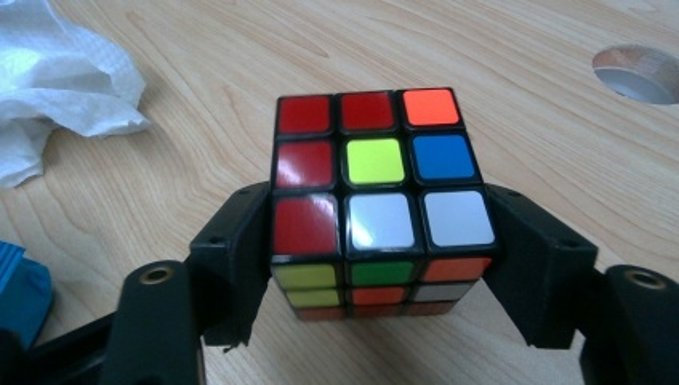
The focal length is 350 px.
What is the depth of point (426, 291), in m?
0.088
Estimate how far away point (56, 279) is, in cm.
13.8
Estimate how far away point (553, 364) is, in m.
0.115
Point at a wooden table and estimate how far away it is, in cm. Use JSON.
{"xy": [199, 72], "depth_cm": 20.4}
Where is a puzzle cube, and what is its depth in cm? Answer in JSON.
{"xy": [377, 172], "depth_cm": 8.1}
